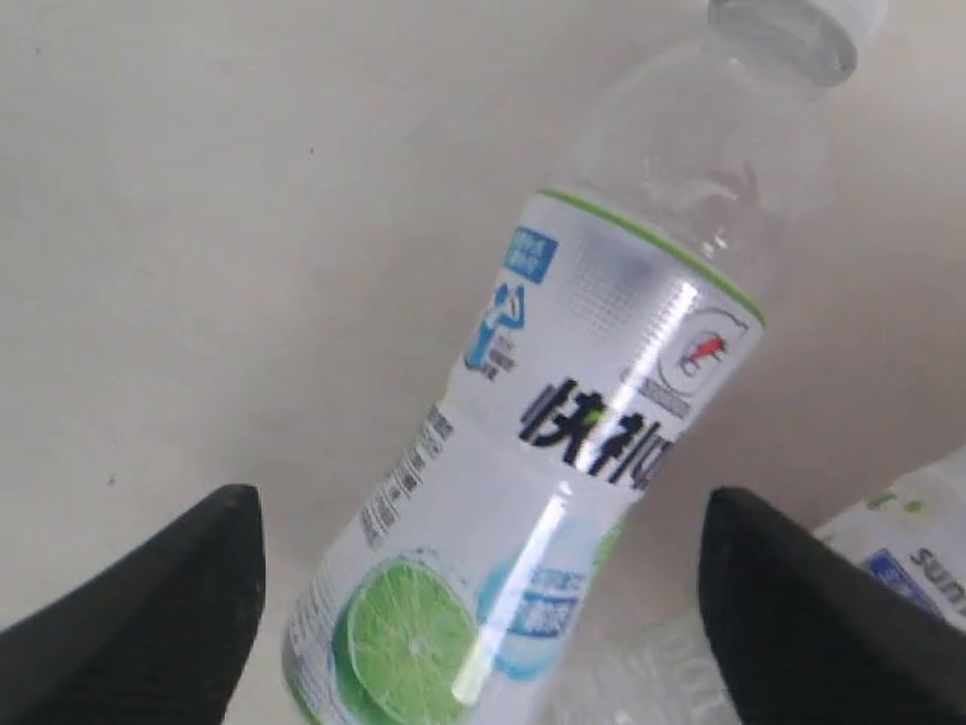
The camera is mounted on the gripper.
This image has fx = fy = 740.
The along-axis distance from the fingertips to the white-labelled bottle at (x=922, y=546) works out to 3.5 cm.
The camera sees the green bottle at (x=602, y=410) at a depth of 17.6 cm.
Taken left-right from the claw, the green bottle at (x=602, y=410) is located 2.8 cm right.
